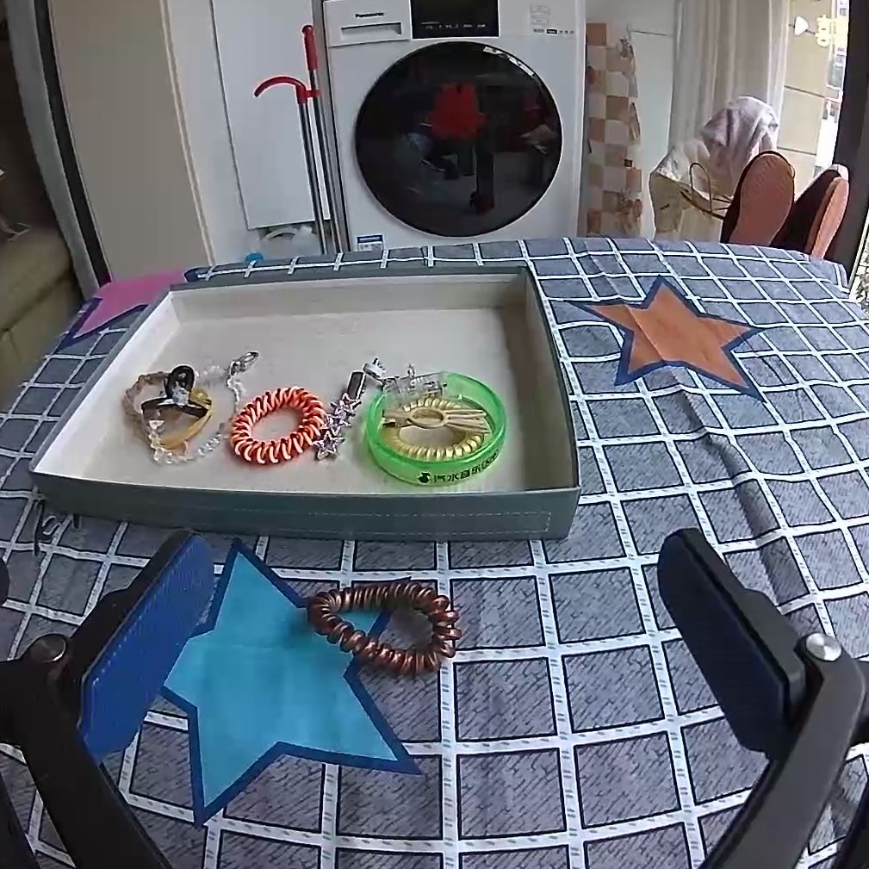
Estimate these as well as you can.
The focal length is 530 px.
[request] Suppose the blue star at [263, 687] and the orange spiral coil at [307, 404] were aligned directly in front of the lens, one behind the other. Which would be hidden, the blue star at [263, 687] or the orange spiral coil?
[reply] the orange spiral coil
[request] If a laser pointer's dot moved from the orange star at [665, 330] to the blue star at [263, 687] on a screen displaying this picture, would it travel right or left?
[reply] left
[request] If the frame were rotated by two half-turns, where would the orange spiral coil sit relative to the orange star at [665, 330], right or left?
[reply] left
